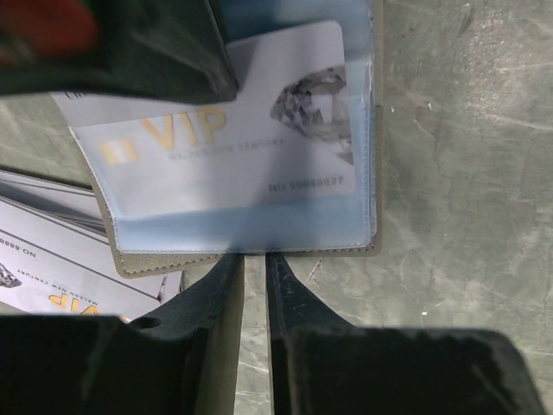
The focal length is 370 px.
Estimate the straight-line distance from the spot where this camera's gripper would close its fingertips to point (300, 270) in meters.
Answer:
0.021

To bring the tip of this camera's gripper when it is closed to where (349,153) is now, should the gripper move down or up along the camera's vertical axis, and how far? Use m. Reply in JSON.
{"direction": "up", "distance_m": 0.034}

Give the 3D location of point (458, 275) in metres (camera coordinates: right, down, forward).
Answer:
(0.070, 0.026, 0.144)

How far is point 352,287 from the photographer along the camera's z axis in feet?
0.513

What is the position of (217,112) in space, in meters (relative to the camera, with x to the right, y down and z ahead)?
(-0.017, -0.028, 0.109)

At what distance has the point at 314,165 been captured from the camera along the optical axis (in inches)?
4.47

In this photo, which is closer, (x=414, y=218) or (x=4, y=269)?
(x=414, y=218)

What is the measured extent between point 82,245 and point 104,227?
0.023 metres

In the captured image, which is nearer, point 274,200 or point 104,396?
point 104,396

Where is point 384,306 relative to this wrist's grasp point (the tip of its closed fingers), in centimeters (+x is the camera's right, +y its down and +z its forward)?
(5.4, 2.4, 1.1)

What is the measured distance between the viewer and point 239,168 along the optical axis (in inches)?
4.60

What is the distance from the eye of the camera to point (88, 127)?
0.117 m

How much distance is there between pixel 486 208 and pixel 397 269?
4.0 cm

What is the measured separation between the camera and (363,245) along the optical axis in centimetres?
12.4

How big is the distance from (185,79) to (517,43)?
0.085 metres

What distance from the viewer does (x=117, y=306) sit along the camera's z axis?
0.169m

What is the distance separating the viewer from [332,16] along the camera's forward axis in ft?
0.309

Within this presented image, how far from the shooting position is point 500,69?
10.0 centimetres

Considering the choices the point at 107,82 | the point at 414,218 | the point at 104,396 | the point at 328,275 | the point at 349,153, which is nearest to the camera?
the point at 104,396

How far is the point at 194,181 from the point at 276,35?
51 mm

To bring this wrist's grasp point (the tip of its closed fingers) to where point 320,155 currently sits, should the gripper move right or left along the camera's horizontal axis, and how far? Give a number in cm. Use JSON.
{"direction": "right", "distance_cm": 2.1}

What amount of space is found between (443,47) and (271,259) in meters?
0.080

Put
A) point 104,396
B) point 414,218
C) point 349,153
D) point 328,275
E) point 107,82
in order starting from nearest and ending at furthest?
point 104,396 < point 107,82 < point 349,153 < point 414,218 < point 328,275

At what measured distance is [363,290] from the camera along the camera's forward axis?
15.6 cm

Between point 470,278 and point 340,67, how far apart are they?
0.098 meters

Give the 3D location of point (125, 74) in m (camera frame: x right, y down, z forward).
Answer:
(-0.031, -0.027, 0.076)

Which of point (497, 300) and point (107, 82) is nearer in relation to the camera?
point (107, 82)
